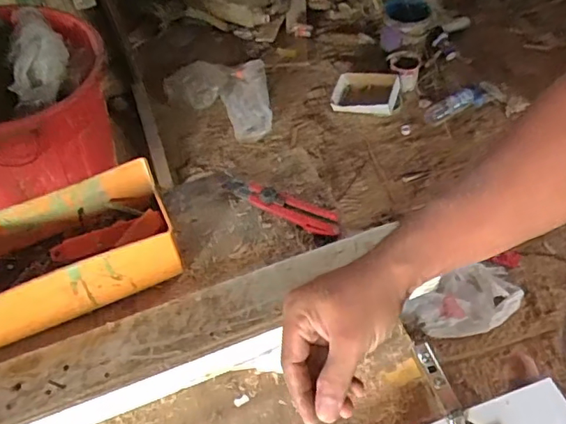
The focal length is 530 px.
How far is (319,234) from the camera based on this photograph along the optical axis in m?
0.623

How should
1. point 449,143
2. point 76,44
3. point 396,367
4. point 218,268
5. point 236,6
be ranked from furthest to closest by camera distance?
point 236,6 → point 449,143 → point 76,44 → point 218,268 → point 396,367

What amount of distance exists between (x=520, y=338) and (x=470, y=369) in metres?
0.164

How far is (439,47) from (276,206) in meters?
1.740

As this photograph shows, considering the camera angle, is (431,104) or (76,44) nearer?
(76,44)

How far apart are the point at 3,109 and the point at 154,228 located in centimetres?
111.0

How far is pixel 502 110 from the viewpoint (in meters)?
1.893

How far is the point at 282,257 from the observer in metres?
0.619

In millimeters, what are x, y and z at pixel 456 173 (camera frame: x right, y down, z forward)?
(575, -128, 1727)

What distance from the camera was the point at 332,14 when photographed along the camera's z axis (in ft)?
7.840

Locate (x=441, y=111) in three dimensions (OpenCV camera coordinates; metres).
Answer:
(0.572, -0.364, 1.888)

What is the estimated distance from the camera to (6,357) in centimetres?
57.2

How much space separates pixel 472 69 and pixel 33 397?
2.112m

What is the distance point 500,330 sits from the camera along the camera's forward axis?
1372 mm

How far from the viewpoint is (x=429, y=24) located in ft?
6.913

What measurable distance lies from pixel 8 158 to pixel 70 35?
0.431 m

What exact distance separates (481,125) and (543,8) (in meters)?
0.946

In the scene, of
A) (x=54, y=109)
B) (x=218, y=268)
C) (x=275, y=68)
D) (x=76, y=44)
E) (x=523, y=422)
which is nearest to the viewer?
(x=523, y=422)

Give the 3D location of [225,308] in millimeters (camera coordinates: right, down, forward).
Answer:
(-61, 103, 562)

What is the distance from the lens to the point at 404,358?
0.529 metres

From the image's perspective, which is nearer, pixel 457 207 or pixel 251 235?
pixel 457 207

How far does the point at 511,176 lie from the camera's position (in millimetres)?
408
